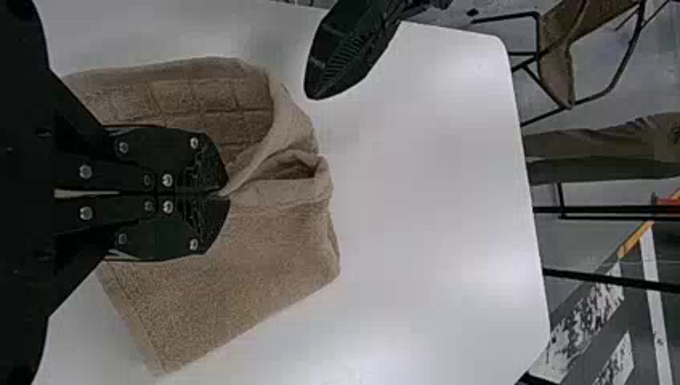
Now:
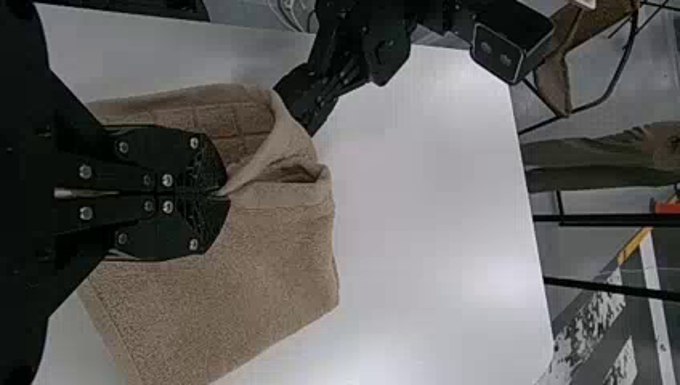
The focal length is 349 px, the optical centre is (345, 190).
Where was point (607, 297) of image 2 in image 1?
[605, 291]
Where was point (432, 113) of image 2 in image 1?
[434, 93]
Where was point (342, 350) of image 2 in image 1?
[341, 324]
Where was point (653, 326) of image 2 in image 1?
[651, 320]
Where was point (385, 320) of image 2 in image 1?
[384, 296]
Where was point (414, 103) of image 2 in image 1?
[416, 82]
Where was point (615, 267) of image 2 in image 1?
[615, 259]
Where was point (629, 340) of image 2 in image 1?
[626, 334]
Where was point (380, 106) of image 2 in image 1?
[382, 84]
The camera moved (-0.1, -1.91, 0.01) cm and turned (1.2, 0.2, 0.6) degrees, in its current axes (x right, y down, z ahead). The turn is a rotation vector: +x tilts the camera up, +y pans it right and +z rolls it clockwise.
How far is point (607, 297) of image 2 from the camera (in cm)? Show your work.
Same point in image 1: (605, 291)
Lens distortion: small
Without the rotation = (605, 291) rotated by (-1.2, -0.2, -0.6) degrees = (606, 296)
Shift in x = 606 - 607 = -1 px, too small to triangulate
Estimated depth ≈ 323.3 cm
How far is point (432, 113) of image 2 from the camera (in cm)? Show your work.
Same point in image 1: (434, 93)
Lens distortion: small
Without the rotation = (434, 93) rotated by (-1.2, -0.2, -0.6) degrees = (431, 100)
Shift in y = 100 - 113 = -13 px
Pixels from centre = 100 - 190 = -90 px
Depth = (focal length × move down - pixels from centre × move ahead) / shift = (349 × (-1.91) - (-90) × 0.01) / (-13) = (-666.59 - (-0.9)) / (-13) = -665.69 / (-13) = 51.2 cm
